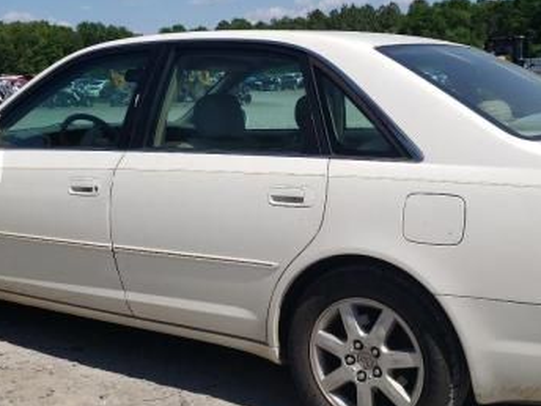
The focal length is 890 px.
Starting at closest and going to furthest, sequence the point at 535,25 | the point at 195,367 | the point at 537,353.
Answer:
the point at 537,353
the point at 195,367
the point at 535,25

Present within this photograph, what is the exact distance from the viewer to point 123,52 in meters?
4.42

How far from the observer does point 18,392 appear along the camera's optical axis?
4.31 metres

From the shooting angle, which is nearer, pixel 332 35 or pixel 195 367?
pixel 332 35

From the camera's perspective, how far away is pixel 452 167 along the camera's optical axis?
321cm

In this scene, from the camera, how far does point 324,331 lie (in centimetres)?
357

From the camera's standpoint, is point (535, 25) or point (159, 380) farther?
point (535, 25)

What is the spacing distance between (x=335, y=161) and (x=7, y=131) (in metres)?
2.12

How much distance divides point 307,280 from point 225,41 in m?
1.22

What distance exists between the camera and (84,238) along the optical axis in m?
4.28

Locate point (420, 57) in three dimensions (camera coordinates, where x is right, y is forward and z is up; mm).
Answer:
(636, 3786, 615)

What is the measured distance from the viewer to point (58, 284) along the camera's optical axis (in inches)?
177

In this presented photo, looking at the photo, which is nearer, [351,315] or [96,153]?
[351,315]

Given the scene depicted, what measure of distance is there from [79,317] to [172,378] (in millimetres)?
824

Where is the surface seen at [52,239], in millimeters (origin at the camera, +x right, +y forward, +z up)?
(-1061, 4424, -182)

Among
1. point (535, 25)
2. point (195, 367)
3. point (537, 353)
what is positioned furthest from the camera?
point (535, 25)

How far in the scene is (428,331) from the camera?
10.7 ft

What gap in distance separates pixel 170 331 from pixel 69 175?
0.90 metres

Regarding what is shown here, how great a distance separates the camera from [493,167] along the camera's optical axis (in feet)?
10.3

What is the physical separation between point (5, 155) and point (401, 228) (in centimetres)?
239

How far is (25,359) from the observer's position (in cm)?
477

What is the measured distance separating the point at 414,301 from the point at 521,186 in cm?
58

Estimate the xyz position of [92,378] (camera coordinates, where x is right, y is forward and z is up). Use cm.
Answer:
(-89, 448, -88)
